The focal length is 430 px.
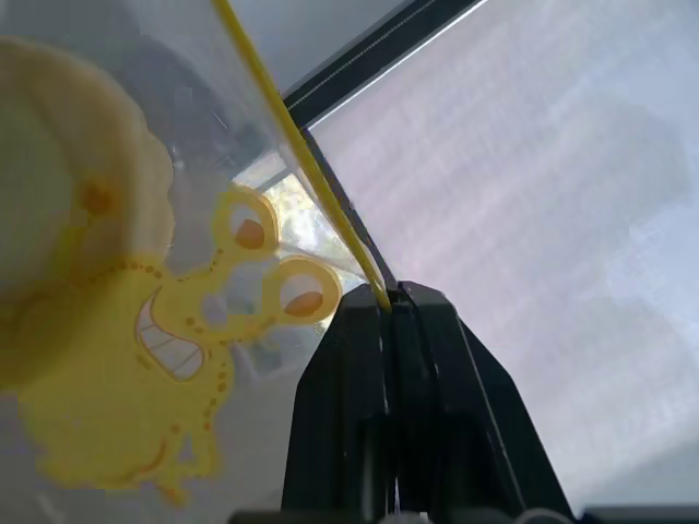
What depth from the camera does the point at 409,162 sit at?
2.414 ft

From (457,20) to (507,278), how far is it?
1.422 feet

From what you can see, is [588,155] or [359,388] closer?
[359,388]

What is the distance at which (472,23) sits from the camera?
0.69 m

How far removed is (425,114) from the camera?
727 millimetres

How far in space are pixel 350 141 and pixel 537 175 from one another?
0.32 meters

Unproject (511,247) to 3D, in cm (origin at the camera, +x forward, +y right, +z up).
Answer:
(70.3, 27.5, 2.5)

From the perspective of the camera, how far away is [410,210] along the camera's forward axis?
73.6cm

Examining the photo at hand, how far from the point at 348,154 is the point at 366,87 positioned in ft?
0.39

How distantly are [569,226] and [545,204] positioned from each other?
5.1 cm

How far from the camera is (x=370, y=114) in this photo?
2.451 ft

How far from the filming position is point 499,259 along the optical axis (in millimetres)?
709

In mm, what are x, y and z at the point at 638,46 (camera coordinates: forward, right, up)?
(649, 451, 333)

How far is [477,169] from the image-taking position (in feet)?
2.33

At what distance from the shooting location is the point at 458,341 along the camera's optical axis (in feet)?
0.23

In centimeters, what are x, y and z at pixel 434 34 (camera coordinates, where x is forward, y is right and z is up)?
(71.0, 14.9, 38.2)

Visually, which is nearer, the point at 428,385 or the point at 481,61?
the point at 428,385

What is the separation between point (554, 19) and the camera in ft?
2.19

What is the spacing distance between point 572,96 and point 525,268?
28.1 cm

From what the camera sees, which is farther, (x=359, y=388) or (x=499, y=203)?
(x=499, y=203)

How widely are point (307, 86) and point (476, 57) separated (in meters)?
0.28
